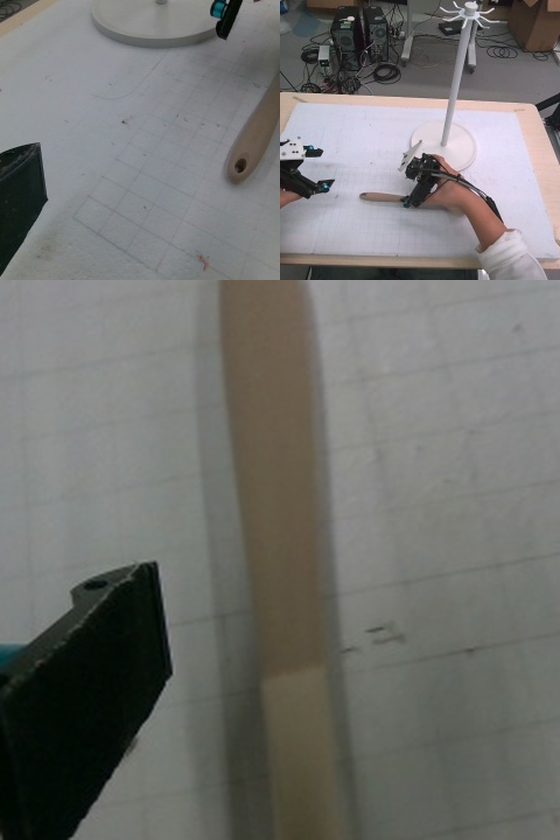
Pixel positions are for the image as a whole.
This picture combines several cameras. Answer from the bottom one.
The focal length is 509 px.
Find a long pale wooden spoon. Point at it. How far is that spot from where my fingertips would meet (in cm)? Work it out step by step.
Where the fingertips would meet: at (392, 588), depth ≈ 11.2 cm
Long pale wooden spoon: at (281, 570), depth ≈ 12.7 cm
Forward = object depth − fingertip depth = 12.7 − 11.2 = 1.5 cm
Right of the fingertips ≈ -2.7 cm
Down from the fingertips ≈ -0.4 cm
Straight-line distance = √(forward² + right² + down²) = √(1.5² + (-2.7)² + (-0.4)²) = 3.1 cm
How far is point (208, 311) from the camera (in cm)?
14.9
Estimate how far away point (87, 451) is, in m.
0.14
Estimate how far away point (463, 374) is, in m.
0.14
